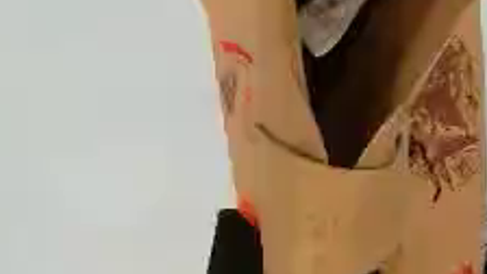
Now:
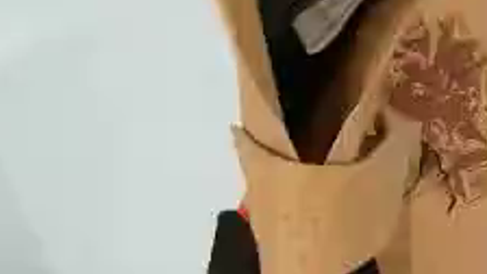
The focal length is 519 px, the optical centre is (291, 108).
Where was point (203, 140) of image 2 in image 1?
[106, 179]
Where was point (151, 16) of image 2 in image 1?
[51, 26]
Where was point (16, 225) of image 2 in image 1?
out of view
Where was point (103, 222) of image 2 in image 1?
out of view
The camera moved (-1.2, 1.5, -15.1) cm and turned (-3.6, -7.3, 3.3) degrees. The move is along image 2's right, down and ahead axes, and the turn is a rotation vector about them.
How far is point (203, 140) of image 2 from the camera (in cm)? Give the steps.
In image 1: (106, 179)
Lens distortion: small
Corrected for the turn = (106, 179) rotated by (3.6, 7.3, -3.3) degrees = (182, 152)
Disparity in x = 182 - 203 = -21 px
Pixels from centre = 182 - 291 = -109 px
Depth = (focal length · move right - pixels from centre · move ahead) / disparity = (519 · (-1.2) - (-109) · (-15.1)) / (-21) = (-622.8 - 1645.9) / (-21) = -2268.7 / (-21) = 108.0 cm
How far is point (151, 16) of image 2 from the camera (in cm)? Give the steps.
In image 1: (51, 26)
Lens distortion: small
Corrected for the turn = (51, 26) rotated by (3.6, 7.3, -3.3) degrees = (120, 9)
Disparity in x = 120 - 151 = -31 px
Pixels from centre = 120 - 291 = -171 px
Depth = (focal length · move right - pixels from centre · move ahead) / disparity = (519 · (-1.2) - (-171) · (-15.1)) / (-31) = (-622.8 - 2582.1) / (-31) = -3204.9 / (-31) = 103.4 cm
